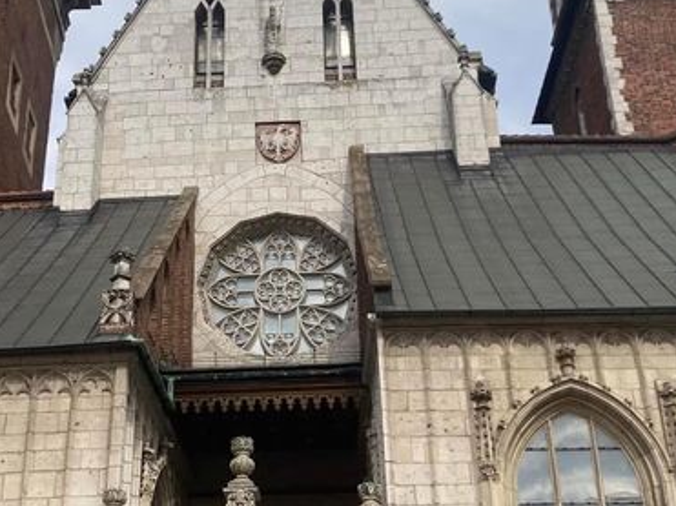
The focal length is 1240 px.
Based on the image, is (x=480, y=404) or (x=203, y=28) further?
(x=203, y=28)

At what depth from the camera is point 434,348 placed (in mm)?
17044

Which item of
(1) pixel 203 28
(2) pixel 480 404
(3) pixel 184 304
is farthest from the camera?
(1) pixel 203 28

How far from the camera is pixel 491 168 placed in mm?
23284

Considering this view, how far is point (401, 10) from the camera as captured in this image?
2521 cm

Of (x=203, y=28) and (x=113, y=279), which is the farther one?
(x=203, y=28)

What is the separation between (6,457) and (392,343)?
5.37 metres

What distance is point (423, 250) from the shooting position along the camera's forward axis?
19626 millimetres

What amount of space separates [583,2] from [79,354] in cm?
1842

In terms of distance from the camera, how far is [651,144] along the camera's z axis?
990 inches

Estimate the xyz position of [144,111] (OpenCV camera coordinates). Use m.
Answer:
(-3.81, -2.78, 24.27)

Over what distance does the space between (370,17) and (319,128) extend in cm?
289

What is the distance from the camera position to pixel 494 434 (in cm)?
1641

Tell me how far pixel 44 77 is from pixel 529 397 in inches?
891

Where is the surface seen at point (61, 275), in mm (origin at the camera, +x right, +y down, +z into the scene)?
(-4454, 372, 19810)

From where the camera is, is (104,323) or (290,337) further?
(290,337)

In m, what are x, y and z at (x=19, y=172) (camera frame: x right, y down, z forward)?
(-8.22, -2.08, 31.55)

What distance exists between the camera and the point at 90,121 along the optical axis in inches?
940

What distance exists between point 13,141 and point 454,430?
18.4 metres

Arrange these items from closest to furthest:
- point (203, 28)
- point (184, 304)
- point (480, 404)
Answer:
point (480, 404)
point (184, 304)
point (203, 28)

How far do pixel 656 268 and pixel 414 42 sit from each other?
26.7ft

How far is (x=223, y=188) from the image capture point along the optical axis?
2331 cm

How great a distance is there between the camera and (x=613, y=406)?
16.7 metres
